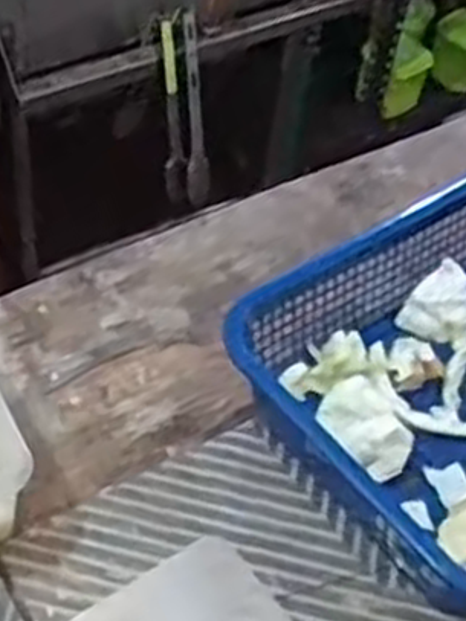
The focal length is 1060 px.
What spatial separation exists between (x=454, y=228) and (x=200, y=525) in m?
0.301

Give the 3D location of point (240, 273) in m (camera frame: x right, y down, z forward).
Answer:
(0.006, -0.029, 0.849)

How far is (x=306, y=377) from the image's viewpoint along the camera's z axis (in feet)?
2.494

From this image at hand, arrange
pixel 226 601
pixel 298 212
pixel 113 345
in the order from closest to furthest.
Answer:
pixel 226 601 < pixel 113 345 < pixel 298 212

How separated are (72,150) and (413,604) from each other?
40.23 inches

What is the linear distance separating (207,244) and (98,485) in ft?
0.784

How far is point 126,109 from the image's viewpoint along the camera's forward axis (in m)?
1.478

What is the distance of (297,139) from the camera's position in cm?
167.8

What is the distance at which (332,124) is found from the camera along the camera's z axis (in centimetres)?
168.5

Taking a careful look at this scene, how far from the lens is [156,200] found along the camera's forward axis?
1.516 meters

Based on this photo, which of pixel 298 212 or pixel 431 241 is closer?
pixel 431 241

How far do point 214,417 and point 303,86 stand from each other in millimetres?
978

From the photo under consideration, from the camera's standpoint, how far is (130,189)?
1527mm

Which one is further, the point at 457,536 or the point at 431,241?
the point at 431,241

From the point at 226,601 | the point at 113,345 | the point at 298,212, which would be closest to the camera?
the point at 226,601

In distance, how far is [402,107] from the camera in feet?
5.531

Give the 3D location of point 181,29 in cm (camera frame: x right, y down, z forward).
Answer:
(-6.9, -37.2, 140.2)

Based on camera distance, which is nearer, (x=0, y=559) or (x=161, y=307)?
(x=0, y=559)

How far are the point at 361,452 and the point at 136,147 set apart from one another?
34.78 inches

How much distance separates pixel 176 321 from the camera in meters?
0.811

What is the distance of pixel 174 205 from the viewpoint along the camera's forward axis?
150.8 cm

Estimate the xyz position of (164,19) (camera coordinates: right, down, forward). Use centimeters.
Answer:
(-9.1, -38.5, 139.6)

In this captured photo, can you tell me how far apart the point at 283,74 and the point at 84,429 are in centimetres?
100.4
